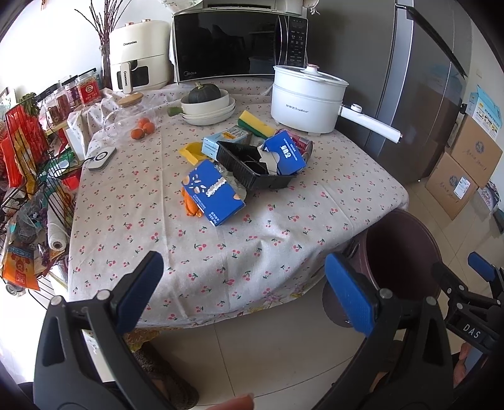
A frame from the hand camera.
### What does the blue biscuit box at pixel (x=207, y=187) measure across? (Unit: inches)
I'd put it at 2.3 in.

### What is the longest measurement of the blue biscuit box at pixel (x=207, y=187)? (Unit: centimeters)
around 9.1 cm

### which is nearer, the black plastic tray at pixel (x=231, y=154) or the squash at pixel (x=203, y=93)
The black plastic tray, I think.

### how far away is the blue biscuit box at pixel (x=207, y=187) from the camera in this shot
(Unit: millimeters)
290 mm from the camera.

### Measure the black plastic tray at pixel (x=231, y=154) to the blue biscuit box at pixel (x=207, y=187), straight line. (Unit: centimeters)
~6.3 cm

